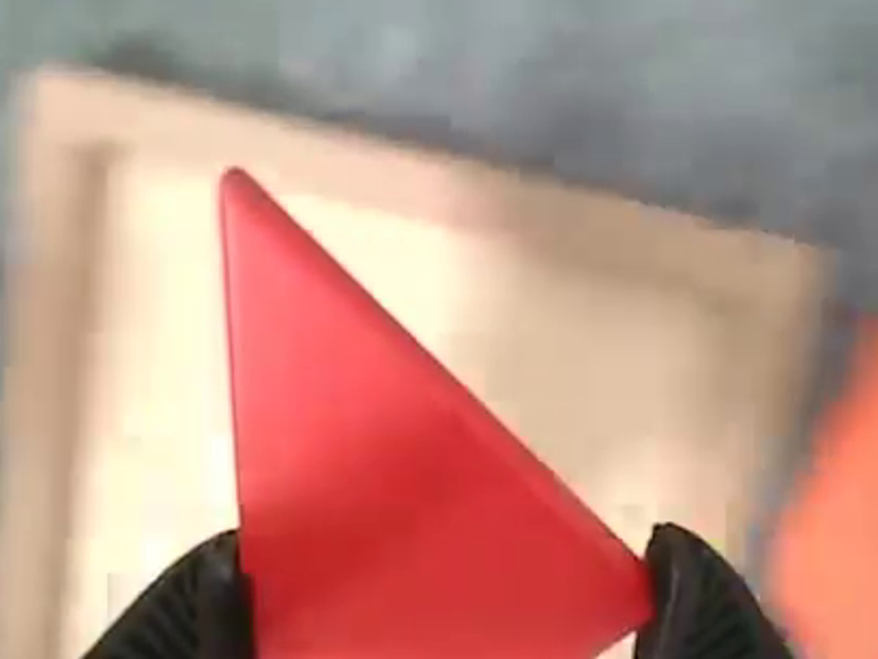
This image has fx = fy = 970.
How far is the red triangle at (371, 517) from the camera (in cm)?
11.2
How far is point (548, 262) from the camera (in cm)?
15.9
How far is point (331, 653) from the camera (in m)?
0.119
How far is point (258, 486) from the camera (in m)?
0.108
